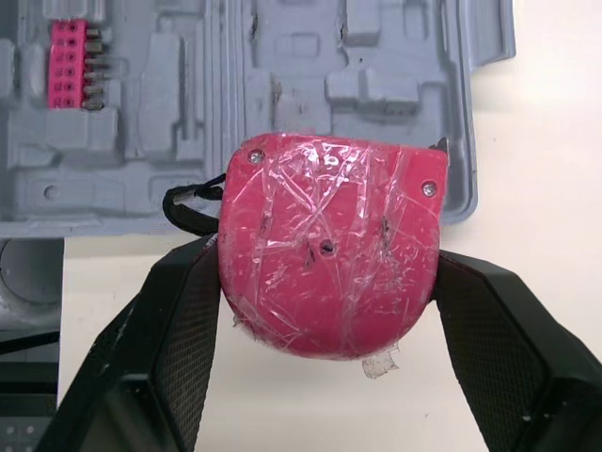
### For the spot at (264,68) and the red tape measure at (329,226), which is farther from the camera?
the spot at (264,68)

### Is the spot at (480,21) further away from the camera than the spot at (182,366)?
yes

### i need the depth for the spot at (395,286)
92 mm

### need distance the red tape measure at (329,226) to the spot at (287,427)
143 mm

